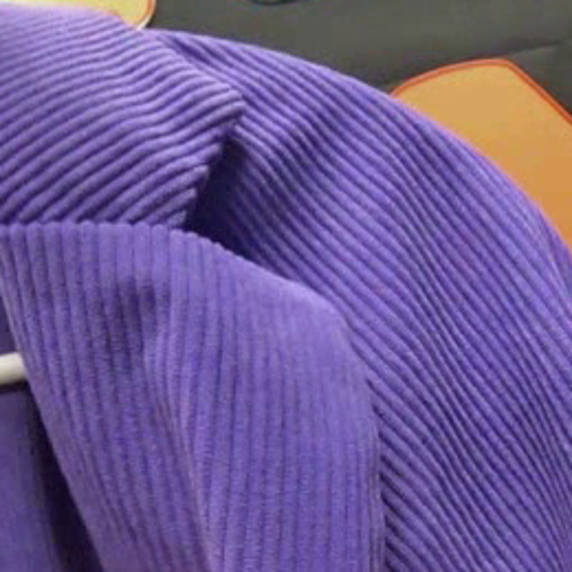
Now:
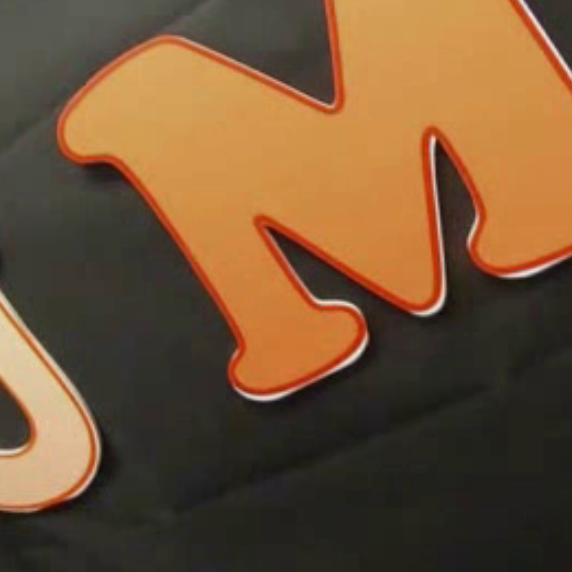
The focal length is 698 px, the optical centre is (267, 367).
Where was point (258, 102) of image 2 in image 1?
[558, 135]
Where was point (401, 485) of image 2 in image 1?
hidden
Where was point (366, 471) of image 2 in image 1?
hidden
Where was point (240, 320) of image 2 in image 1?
hidden
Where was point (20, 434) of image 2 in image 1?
hidden
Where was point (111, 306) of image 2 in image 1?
hidden
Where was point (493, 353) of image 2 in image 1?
out of view
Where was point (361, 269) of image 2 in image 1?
out of view
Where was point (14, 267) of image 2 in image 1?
hidden
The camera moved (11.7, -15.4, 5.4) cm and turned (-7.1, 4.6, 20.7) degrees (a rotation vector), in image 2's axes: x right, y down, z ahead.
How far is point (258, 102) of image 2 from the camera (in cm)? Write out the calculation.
Same point in image 1: (558, 135)
Lens distortion: too large to triangulate
Depth by eye ≈ 50.3 cm
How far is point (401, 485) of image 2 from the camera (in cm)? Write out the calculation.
Same point in image 1: hidden, so can't triangulate
Depth by eye ≈ 61.3 cm
